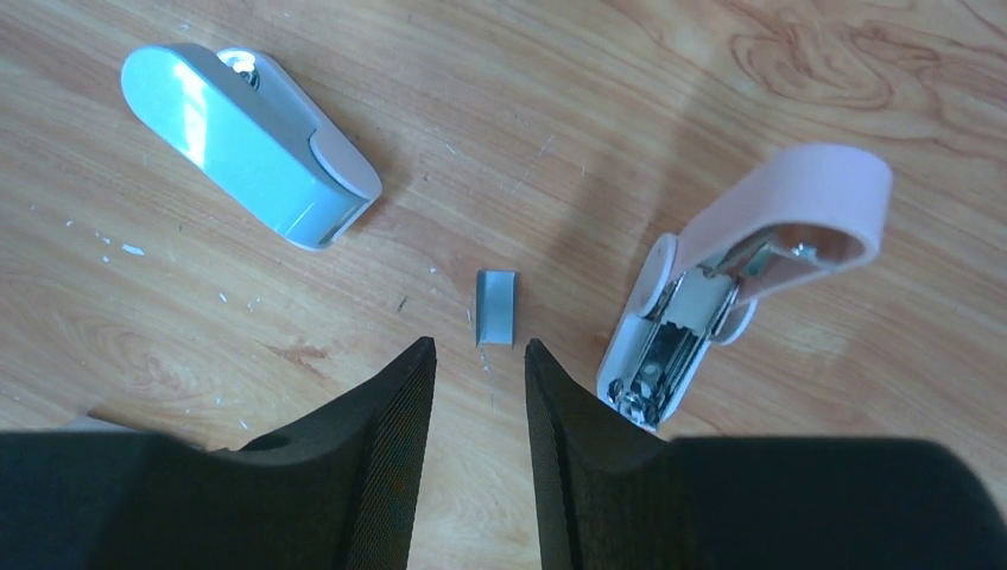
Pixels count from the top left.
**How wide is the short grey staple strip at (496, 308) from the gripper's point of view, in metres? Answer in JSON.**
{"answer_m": 0.013}

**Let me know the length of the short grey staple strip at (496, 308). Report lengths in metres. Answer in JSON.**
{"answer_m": 0.025}

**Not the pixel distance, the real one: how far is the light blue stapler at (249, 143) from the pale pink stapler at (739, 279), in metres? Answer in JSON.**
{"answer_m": 0.135}

